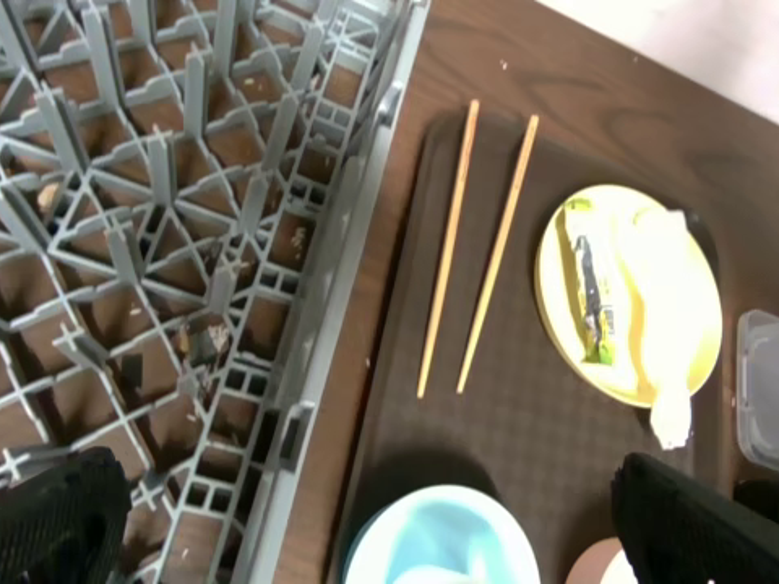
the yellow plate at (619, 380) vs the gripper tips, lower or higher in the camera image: higher
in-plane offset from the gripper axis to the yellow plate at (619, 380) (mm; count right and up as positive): (+198, -174)
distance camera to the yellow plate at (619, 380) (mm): 416
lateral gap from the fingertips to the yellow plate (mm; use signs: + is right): +198
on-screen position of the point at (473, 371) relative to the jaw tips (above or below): above
